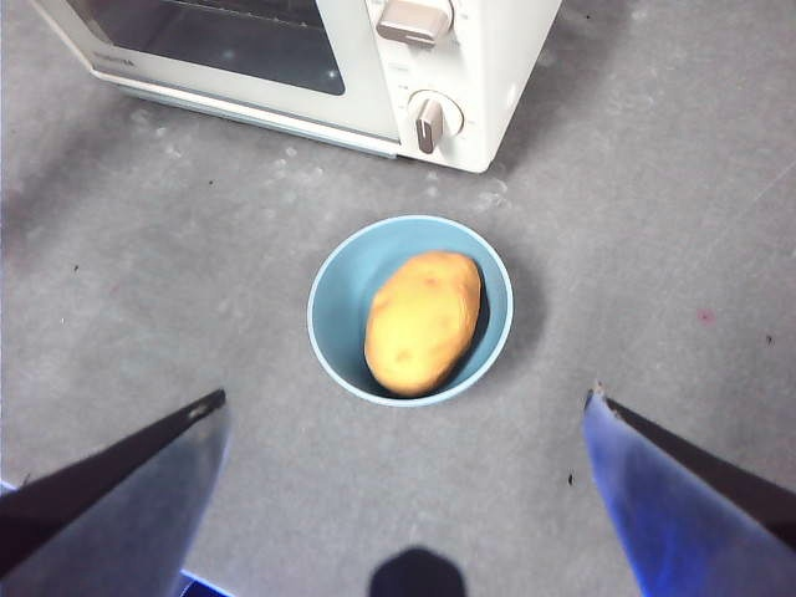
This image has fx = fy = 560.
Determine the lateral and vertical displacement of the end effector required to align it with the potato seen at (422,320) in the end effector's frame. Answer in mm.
9 millimetres right; 56 millimetres down

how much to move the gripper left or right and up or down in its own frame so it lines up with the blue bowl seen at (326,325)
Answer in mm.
49 millimetres left; 68 millimetres down

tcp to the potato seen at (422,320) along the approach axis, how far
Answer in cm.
17.7 centimetres

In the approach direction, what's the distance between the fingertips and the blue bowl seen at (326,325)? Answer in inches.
7.8 inches

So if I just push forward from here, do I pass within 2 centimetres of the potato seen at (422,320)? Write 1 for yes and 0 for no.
0

